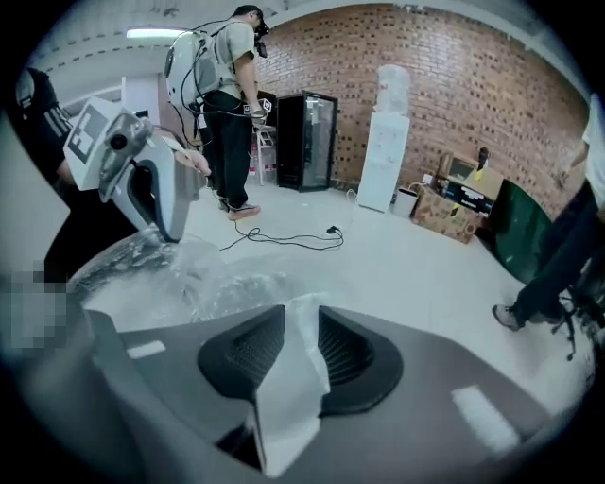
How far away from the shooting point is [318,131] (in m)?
1.297

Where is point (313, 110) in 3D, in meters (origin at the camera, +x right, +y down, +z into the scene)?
(0.100, -1.249, 1.133)

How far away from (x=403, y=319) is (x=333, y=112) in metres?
1.806

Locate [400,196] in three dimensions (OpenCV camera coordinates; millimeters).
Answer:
(885, -370, 1130)

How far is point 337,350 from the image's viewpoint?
3.21 inches

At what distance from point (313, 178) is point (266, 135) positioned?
833mm

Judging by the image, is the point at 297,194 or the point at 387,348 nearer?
the point at 387,348

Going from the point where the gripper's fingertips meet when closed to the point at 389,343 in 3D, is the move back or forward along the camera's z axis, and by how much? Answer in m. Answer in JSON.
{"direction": "back", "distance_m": 0.054}

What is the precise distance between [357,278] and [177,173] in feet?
2.288

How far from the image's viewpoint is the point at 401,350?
4.6 centimetres

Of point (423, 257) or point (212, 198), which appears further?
point (212, 198)

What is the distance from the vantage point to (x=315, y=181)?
5.278 ft

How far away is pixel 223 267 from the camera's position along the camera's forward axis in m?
0.663

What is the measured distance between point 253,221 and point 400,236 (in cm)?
108.5

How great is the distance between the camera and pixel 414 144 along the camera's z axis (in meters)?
1.066

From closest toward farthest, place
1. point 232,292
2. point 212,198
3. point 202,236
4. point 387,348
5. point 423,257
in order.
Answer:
point 387,348 < point 232,292 < point 423,257 < point 202,236 < point 212,198

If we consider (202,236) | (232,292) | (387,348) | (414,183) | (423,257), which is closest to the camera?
(387,348)

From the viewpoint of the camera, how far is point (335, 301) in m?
0.537

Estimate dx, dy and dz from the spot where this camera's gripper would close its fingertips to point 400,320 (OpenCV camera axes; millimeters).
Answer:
(388, 278, 342)

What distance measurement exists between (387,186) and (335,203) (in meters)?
0.498

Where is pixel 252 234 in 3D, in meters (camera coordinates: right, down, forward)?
(-0.328, -0.012, 0.901)

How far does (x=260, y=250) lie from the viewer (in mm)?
781

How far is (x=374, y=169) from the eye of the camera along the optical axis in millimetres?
1085

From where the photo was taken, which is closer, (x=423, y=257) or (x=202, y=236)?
(x=423, y=257)

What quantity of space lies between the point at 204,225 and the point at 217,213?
8.16 inches

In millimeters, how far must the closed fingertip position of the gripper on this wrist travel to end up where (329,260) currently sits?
641

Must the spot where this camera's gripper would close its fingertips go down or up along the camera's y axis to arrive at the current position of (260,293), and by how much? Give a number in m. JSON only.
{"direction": "down", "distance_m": 0.183}
